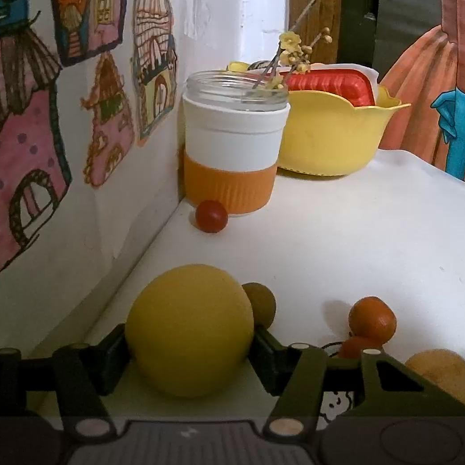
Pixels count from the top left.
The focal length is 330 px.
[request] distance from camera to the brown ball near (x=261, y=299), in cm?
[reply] 17.1 cm
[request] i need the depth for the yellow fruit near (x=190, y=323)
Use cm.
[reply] 12.0 cm
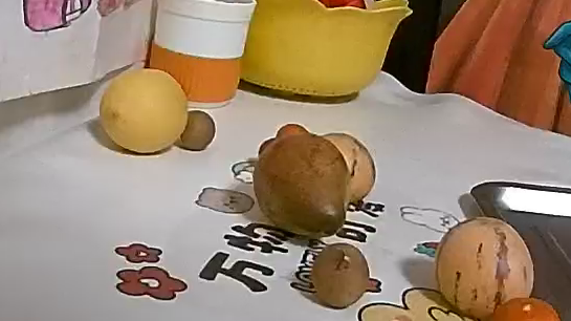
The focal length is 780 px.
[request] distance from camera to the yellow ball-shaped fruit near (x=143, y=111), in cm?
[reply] 49.7 cm
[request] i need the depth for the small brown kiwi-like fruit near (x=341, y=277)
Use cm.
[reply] 34.2 cm
